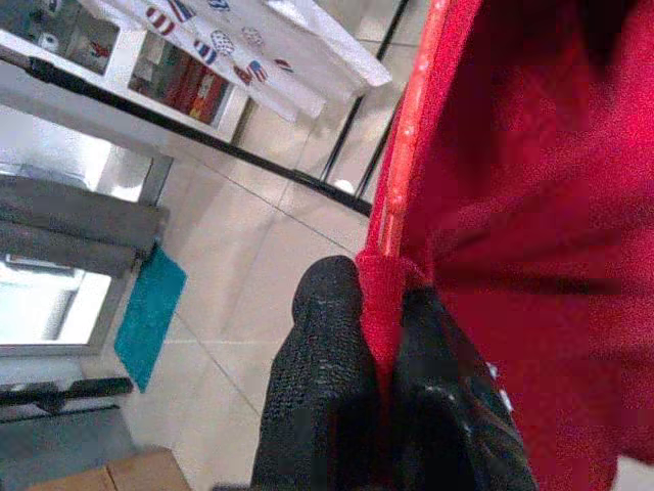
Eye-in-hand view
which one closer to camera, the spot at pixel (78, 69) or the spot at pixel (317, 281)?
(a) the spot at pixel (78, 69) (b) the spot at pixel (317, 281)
b
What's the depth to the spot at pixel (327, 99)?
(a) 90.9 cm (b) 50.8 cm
a
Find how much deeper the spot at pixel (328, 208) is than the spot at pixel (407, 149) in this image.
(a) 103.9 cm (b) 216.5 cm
a
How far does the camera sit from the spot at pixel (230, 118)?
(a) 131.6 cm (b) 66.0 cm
a
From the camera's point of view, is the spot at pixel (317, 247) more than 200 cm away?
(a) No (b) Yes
a
